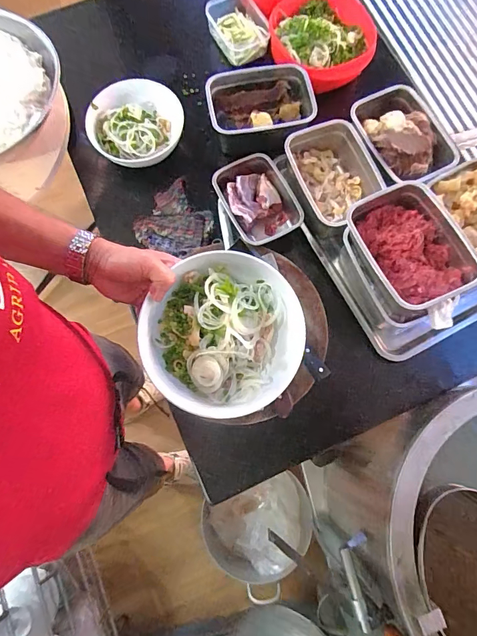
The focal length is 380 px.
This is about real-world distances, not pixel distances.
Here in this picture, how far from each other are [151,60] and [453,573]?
129.3cm

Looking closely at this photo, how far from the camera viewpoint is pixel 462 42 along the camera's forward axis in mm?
1821

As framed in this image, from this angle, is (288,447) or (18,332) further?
(288,447)

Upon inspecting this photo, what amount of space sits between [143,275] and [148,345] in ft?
0.279

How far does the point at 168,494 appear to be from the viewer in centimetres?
130.7

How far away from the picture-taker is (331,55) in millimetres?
798

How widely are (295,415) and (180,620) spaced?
920 millimetres

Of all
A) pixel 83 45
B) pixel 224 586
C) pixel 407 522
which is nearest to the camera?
pixel 407 522

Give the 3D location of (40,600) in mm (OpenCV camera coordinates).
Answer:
(-446, 637, 851)

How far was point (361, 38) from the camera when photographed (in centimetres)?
79.5

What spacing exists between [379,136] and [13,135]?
0.682 metres

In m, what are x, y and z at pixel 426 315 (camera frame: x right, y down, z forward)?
(0.320, -0.004, 0.643)

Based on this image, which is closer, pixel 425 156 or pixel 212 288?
pixel 212 288

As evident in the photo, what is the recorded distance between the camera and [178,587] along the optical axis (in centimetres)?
120.1

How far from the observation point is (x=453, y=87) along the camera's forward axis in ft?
5.717

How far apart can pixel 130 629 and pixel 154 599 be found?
9.5 cm

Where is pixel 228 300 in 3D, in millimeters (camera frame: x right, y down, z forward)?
(-12, -21, 457)

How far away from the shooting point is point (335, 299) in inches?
30.57

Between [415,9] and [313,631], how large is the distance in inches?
99.58

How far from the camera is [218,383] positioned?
46.6cm

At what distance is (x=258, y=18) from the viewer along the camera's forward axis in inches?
32.56

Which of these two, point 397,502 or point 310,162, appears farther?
point 310,162

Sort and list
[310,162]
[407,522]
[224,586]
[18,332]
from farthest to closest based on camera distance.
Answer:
[224,586], [310,162], [407,522], [18,332]
